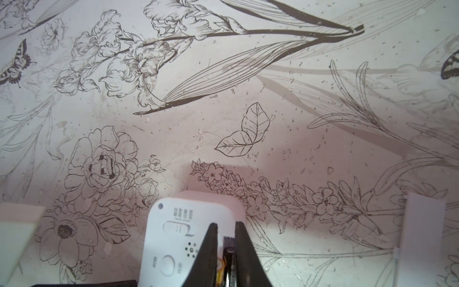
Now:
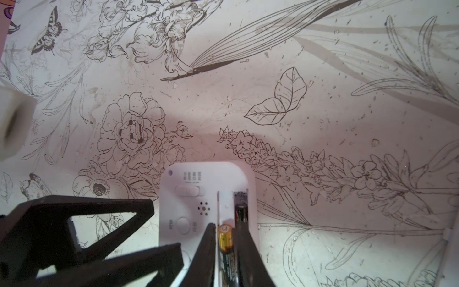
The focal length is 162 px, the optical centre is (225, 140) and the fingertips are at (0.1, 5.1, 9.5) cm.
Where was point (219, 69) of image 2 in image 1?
[190, 104]
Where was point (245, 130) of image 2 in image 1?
[216, 162]
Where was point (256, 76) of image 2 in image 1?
[224, 110]
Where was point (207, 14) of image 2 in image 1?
[178, 53]
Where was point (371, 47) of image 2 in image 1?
[320, 86]
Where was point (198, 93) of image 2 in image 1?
[170, 127]
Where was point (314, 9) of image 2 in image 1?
[272, 52]
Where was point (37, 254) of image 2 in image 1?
out of view
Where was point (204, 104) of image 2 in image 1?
[176, 137]
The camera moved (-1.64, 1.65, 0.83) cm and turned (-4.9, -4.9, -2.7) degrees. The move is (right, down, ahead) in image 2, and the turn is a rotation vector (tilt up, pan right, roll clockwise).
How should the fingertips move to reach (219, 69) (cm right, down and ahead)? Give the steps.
Same point in image 1: (190, 104)
Lens distortion: small, but non-square pixels can throw off triangulation
Depth ≈ 18.3 cm
Right of the camera ≈ -0.7 cm
Down from the camera ≈ -7.5 cm
From the fingertips = (right, down, depth) − fingertips = (-0.7, -7.5, 18.3) − (0.1, 5.1, 9.5) = (-0.8, -12.6, 8.8) cm
Would the fingertips close on that exact spot? no
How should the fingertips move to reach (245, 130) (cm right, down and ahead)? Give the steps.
Same point in image 1: (216, 162)
Lens distortion: small, but non-square pixels can throw off triangulation
Depth ≈ 16.8 cm
Right of the camera = (x − centre x) × depth / focal length = (245 − 225) × 16.8 / 162 = 2.1 cm
Down from the camera = (y − centre y) × depth / focal length = (130 − 140) × 16.8 / 162 = -1.0 cm
From the fingertips = (right, down, depth) − fingertips = (2.1, -1.0, 16.8) − (0.1, 5.1, 9.5) = (2.0, -6.1, 7.3) cm
Would the fingertips close on that exact spot? no
